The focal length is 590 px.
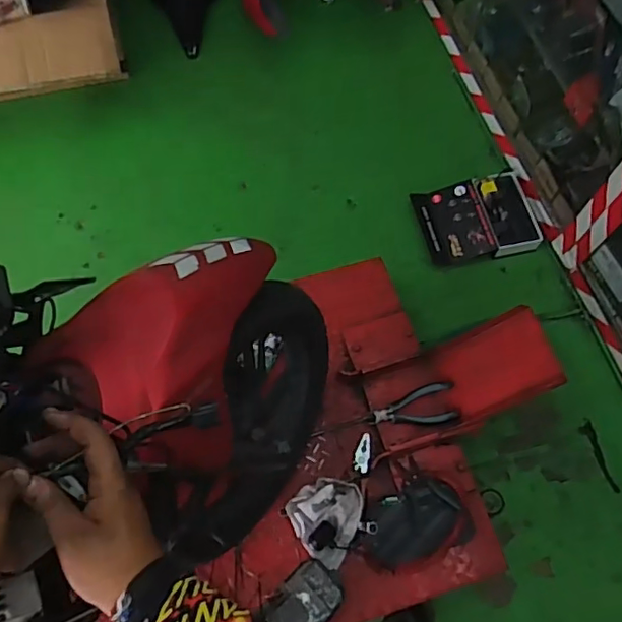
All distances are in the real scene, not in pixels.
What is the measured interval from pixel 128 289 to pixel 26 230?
107.5cm

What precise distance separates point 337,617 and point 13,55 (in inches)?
58.49

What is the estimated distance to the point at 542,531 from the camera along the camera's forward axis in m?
1.29

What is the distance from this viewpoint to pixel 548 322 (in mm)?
1509

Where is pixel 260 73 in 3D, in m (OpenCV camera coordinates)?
(-0.153, -0.722, 1.791)

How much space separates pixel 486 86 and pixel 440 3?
14.98 inches

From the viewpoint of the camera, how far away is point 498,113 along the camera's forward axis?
167.4cm

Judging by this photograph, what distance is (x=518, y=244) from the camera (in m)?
1.55

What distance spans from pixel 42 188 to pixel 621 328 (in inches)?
60.61

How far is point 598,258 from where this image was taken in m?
1.41

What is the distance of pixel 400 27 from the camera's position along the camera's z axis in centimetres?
182.8

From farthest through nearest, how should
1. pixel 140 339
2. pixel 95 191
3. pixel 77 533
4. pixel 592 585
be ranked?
pixel 95 191
pixel 592 585
pixel 140 339
pixel 77 533

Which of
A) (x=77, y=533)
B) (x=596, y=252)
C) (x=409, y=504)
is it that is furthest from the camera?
(x=596, y=252)

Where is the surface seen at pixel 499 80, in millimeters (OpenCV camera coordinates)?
(549, -671, 1714)

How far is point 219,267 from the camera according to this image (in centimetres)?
72.8

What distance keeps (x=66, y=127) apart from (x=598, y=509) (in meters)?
1.72

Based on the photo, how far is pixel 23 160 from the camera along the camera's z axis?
1667mm

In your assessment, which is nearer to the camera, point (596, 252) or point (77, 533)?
point (77, 533)

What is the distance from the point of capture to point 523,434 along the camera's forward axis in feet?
4.31

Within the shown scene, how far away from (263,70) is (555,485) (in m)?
1.40

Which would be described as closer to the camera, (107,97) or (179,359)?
(179,359)

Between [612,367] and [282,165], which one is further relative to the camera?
[282,165]

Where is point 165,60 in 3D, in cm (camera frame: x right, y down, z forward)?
(-45.9, -78.8, 185.2)
